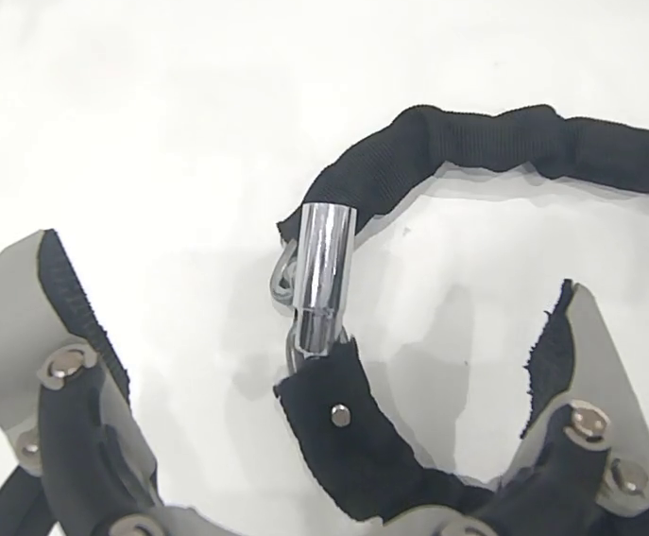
> Quick check: how far is point column 401, row 375 from point column 472, row 185?
1. 8.3 cm
2. 16.5 cm
3. 32.9 cm
4. 4.1 cm
1
> How far apart, point to point, are point column 233, row 189 and point column 151, row 367?
1. 4.0 cm
2. 8.2 cm
2
> please estimate depth for point column 472, row 185
1. 53.4 cm
2. 90.4 cm
3. 18.7 cm
4. 31.6 cm
3
> distance from point column 188, row 191 to point column 182, row 405?
1. 1.9 cm
2. 4.2 cm
3. 9.1 cm
3
> Is point column 636, row 51 more remote from the camera than point column 182, row 405?
1. No
2. Yes
2
> I'm checking: point column 151, row 367 further than 9 cm from the camera?
1. Yes
2. No
1
